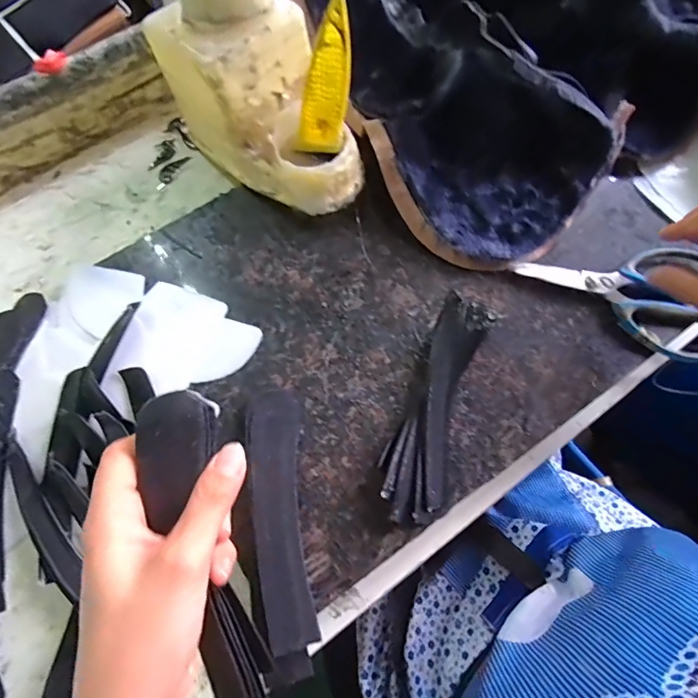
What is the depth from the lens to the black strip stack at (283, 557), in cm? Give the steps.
Opposite edges: (262, 393), (289, 685)
Physical size parallel to the image plane: about 21.4 cm
Size in pixels = sqrt((289 - 262)^2 + (685 - 393)^2) = 293 px
Focal length: about 440 px
Distance = focal length * physical size / size in pixels = 440 * 21.4 / 293 = 32.1 cm
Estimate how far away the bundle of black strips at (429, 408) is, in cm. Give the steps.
Opposite edges: (460, 296), (399, 524)
Physical size parallel to the image plane: about 18.9 cm
Size in pixels = sqrt((460 - 399)^2 + (524 - 296)^2) = 236 px
Distance = focal length * physical size / size in pixels = 440 * 18.9 / 236 = 35.2 cm
